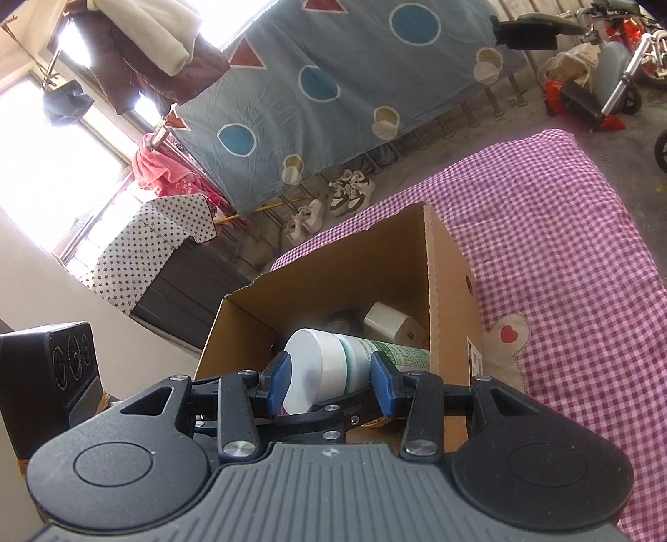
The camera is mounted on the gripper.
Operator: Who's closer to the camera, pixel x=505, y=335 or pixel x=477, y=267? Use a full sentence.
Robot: Of the two, pixel x=505, y=335 and pixel x=477, y=267, the one nearest the camera is pixel x=505, y=335.
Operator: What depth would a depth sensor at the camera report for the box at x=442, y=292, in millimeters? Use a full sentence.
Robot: From the viewpoint of this photo, the box at x=442, y=292 is 189 mm away.
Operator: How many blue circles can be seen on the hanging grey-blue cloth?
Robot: Three
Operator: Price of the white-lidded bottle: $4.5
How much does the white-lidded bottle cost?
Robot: The white-lidded bottle costs $4.5.
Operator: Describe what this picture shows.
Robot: A black gripper with blue fingertips is in front of an open container holding some white items, next to a checked cloth, with laundry, shoes and part of a wheeled vehicle in the background.
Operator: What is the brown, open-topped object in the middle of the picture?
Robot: A cardboard box
